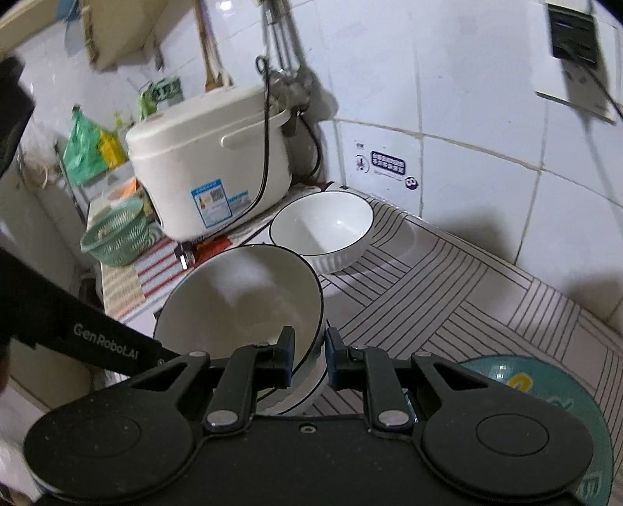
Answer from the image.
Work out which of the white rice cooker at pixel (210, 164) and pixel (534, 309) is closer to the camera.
pixel (534, 309)
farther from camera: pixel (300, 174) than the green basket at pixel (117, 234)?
yes
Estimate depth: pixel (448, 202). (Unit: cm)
about 32.6 cm
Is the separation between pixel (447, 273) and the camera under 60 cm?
yes
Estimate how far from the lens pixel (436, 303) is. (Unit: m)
about 0.270 m
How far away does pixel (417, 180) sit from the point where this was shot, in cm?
about 34.9 cm
